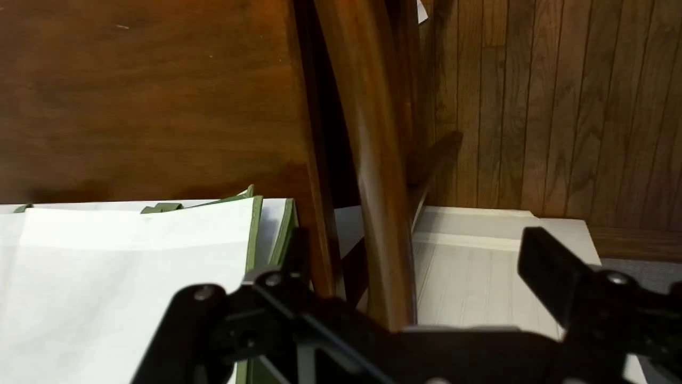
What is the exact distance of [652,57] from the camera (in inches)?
33.12

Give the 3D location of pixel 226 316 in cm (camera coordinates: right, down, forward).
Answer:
(-3.2, 3.4, 10.7)

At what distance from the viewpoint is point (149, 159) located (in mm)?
453

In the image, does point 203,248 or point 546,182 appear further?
point 546,182

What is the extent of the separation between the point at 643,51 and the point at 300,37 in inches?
34.41

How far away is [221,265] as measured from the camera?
331 mm

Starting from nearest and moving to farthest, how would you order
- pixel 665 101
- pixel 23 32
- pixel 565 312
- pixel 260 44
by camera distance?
pixel 565 312 < pixel 260 44 < pixel 23 32 < pixel 665 101

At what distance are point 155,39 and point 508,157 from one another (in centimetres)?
89.4

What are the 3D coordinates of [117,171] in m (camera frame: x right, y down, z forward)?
(-0.277, -0.028, 0.482)

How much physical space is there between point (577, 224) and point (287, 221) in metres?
0.92

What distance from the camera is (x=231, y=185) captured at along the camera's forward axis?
41.1 centimetres

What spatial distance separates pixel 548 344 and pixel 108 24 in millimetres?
474

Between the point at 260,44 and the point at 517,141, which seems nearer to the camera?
the point at 260,44

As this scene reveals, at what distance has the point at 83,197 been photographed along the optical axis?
52.2cm

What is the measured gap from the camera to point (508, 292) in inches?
30.19

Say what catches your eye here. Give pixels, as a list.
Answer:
- top rail [381,181]

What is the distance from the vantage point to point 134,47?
1.321 feet

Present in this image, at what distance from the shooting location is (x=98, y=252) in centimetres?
40.9
